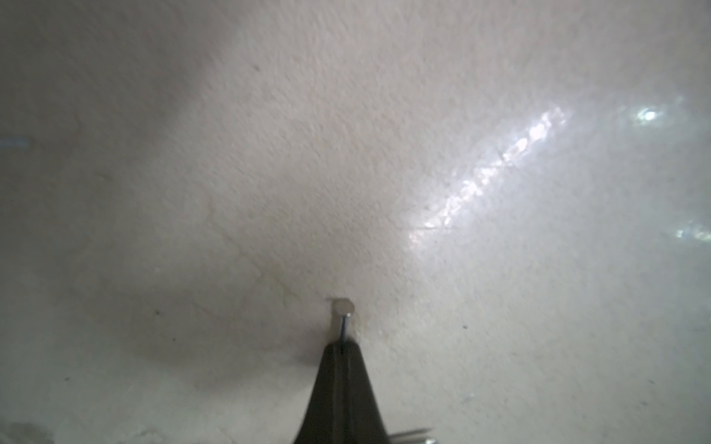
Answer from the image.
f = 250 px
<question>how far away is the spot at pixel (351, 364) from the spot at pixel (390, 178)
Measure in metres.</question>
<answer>They're about 0.053 metres apart.</answer>
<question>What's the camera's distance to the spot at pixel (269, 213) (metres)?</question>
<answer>0.067 metres from the camera.</answer>
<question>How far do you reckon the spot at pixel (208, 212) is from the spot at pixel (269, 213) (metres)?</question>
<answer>My estimate is 0.016 metres.</answer>
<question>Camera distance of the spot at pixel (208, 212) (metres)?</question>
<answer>The camera is 0.066 metres from the spot at pixel (208, 212).</answer>
